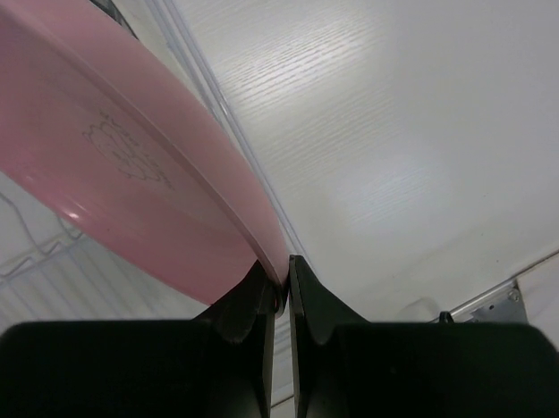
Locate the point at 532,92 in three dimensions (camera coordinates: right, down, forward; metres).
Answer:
(0.273, -0.126, 0.372)

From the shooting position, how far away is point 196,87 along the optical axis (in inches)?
12.58

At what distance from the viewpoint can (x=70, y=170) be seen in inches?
7.45

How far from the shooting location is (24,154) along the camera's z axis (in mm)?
183

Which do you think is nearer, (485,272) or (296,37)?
(296,37)

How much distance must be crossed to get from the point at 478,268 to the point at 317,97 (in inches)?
11.31

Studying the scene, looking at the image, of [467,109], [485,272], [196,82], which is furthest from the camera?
[485,272]

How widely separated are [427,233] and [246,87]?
10.00 inches

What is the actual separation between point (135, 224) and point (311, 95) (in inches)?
8.20

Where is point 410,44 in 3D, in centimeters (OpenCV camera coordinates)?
(12.7, -16.0, 33.8)

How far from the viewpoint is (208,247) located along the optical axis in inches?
7.78

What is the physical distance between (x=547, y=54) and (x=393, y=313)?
0.329 meters

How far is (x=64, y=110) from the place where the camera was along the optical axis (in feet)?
0.476

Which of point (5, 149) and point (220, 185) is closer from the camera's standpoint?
point (220, 185)

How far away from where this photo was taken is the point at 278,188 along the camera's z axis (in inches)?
14.04

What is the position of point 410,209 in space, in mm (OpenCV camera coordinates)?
(145, 0, 386)

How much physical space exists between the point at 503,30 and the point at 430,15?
0.269 feet

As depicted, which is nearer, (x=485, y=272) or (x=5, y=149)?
(x=5, y=149)

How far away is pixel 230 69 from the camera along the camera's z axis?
320 millimetres

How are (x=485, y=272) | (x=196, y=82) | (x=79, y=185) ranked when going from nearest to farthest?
(x=79, y=185)
(x=196, y=82)
(x=485, y=272)

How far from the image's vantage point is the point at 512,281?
1.422ft

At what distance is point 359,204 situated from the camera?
375 millimetres
